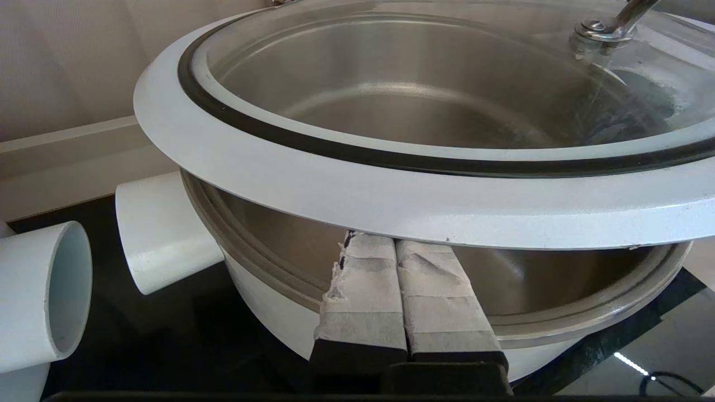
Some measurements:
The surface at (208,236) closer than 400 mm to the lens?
Yes
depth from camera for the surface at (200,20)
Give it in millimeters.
371
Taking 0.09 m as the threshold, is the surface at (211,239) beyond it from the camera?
Yes
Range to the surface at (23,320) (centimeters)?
16.3
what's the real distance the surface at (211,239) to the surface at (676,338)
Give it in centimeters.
34.1
